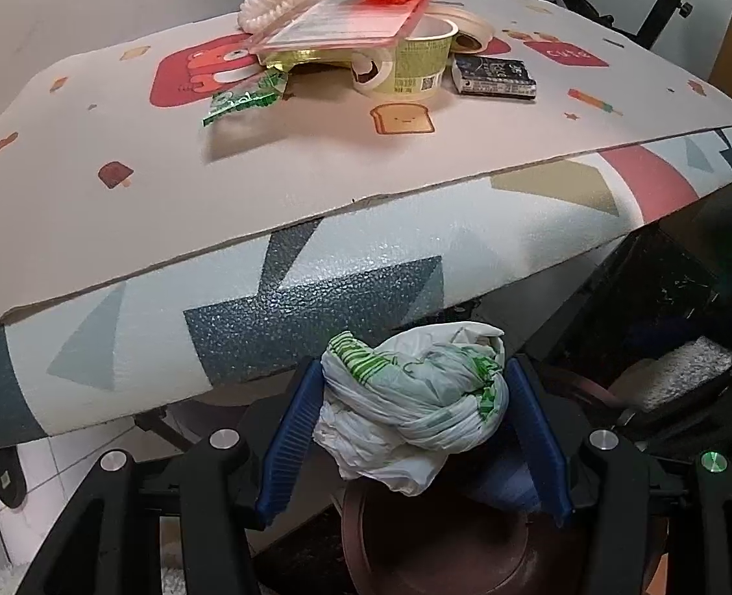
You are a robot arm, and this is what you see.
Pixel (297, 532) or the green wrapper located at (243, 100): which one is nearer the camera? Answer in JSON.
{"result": "green wrapper located at (243, 100)"}
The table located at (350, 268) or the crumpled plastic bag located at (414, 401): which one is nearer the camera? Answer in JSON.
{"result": "crumpled plastic bag"}
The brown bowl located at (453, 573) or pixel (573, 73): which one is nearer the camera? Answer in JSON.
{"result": "pixel (573, 73)"}
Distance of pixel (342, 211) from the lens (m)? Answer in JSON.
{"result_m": 0.200}
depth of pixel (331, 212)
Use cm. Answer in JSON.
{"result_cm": 19.9}
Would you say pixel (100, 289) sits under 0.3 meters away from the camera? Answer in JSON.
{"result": true}
